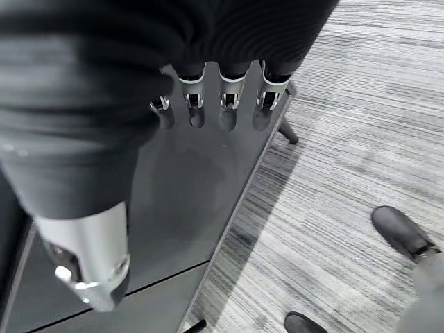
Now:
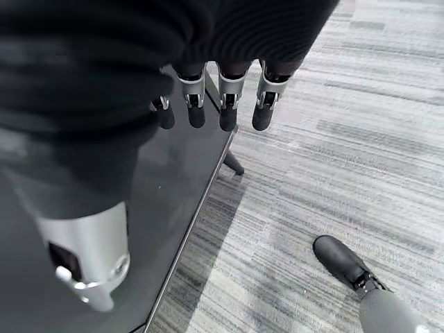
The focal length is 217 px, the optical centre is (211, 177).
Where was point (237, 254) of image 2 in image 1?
[287, 219]
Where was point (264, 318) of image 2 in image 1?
[312, 277]
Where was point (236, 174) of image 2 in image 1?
[289, 143]
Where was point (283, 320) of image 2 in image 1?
[332, 282]
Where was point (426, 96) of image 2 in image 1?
out of view
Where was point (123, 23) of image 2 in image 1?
on the gripper
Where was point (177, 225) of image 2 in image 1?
[236, 185]
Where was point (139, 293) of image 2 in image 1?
[206, 237]
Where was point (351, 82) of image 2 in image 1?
[430, 39]
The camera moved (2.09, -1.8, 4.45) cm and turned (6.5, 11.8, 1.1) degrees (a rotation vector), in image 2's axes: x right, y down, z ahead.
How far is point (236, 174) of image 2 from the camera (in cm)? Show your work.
Same point in image 1: (289, 143)
Lens distortion: small
With the camera's turn undone = (289, 143) rotated by (-6.5, -11.8, -1.1) degrees = (240, 168)
Disparity in y = 168 - 174 = -6 px, too small to triangulate
Estimated depth ≈ 64.0 cm
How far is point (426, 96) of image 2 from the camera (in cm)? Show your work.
Same point in image 1: out of view, so can't triangulate
Estimated depth ≈ 52.6 cm
